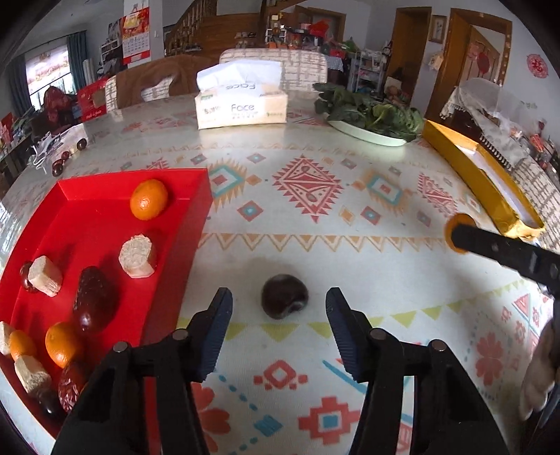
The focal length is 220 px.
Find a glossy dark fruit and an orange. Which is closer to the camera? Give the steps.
Glossy dark fruit: pixel (284, 294), depth ≈ 11.8 cm
Orange: pixel (148, 200), depth ≈ 15.2 cm
Compare the depths: 11.8 < 15.2
Answer: glossy dark fruit
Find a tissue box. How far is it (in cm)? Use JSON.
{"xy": [249, 103], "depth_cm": 27.3}
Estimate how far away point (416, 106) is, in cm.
212.5
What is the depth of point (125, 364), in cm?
5.2
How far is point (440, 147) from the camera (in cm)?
32.6
